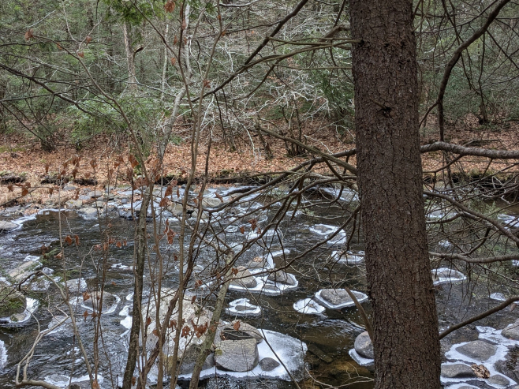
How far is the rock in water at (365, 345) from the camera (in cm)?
744.1
